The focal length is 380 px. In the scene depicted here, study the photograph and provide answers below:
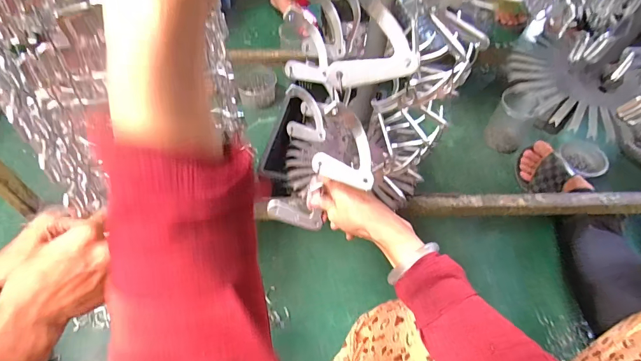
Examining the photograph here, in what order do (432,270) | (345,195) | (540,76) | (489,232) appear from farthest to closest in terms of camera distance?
(489,232) > (540,76) > (345,195) > (432,270)

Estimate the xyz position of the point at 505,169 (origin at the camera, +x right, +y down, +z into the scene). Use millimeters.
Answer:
(465, -27, 966)

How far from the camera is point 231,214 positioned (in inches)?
6.96

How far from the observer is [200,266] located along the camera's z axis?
16.5cm

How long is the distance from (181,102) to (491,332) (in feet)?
1.023

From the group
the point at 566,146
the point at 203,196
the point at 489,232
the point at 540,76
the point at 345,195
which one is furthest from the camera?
the point at 566,146

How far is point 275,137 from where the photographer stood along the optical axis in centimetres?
86.8

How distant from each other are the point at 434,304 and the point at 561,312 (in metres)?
0.564

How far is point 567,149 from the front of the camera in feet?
3.179

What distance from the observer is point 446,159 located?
38.50 inches

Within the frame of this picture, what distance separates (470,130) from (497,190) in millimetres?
180

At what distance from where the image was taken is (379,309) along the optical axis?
20.85 inches

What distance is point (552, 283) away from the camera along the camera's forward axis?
2.571 feet

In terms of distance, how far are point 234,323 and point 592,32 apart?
0.444m

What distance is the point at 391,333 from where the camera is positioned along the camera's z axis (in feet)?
1.578

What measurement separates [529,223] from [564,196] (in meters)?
0.144

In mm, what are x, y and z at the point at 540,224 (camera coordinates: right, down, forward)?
(500, 102, 863)

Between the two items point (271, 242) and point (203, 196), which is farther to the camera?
point (271, 242)

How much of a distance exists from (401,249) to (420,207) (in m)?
0.353

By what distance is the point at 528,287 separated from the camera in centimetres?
77.4

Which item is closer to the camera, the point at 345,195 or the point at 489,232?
the point at 345,195

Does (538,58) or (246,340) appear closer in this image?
(246,340)

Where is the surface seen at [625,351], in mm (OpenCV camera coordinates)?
(304, 171, 373)
